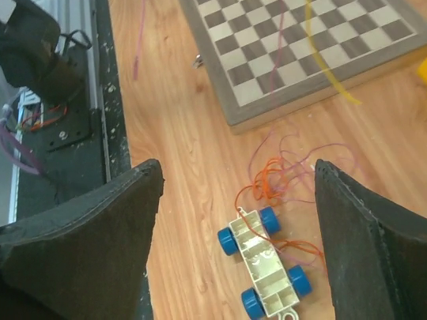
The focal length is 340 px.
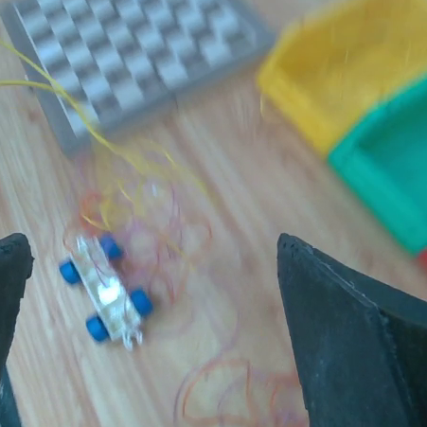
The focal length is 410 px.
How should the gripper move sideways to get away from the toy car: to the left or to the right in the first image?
left
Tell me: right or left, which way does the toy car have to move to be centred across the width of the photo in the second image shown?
right
